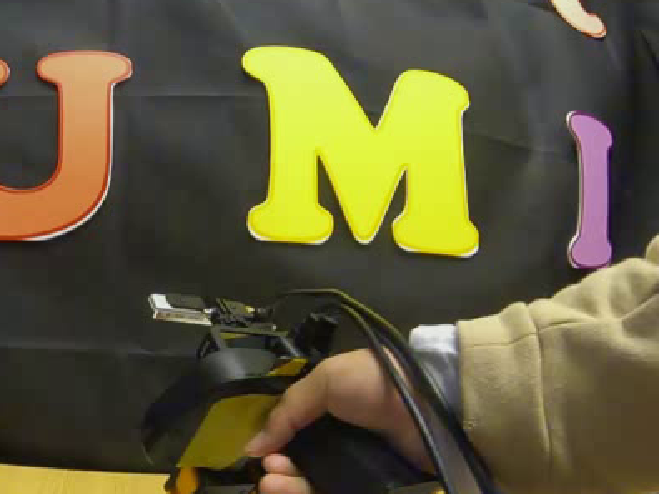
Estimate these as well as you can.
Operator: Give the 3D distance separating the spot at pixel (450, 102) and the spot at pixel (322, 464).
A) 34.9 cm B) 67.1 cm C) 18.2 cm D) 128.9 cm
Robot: B) 67.1 cm
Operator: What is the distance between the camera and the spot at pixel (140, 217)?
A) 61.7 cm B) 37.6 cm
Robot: A) 61.7 cm
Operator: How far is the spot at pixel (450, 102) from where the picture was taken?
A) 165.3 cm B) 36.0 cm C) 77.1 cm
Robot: C) 77.1 cm
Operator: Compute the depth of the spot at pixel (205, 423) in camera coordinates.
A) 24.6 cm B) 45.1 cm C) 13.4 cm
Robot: A) 24.6 cm
